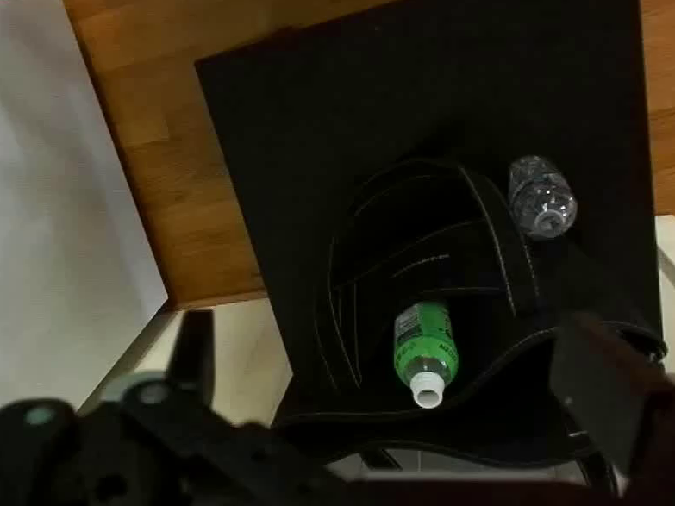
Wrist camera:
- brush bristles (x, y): no brush bristles visible
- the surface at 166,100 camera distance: 4 ft
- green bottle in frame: yep
